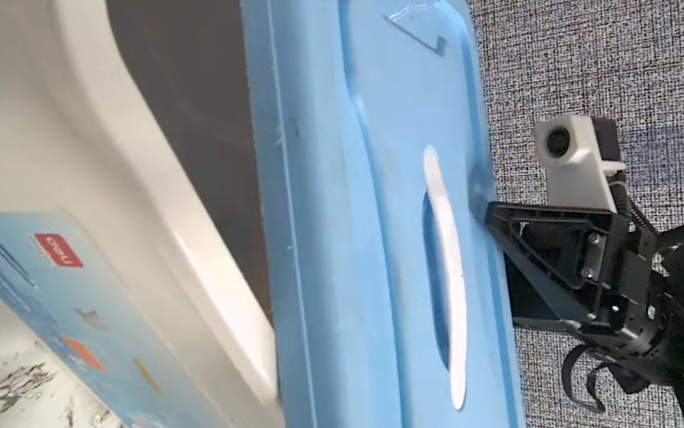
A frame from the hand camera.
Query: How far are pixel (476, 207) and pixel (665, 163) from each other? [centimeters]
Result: 53 cm.
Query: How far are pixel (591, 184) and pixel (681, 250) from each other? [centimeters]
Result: 7 cm.
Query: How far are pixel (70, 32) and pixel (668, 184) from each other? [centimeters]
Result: 77 cm.
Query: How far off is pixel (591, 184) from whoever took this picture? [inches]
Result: 15 in.
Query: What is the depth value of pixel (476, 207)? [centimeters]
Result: 30 cm.
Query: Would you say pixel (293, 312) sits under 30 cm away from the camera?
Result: Yep.
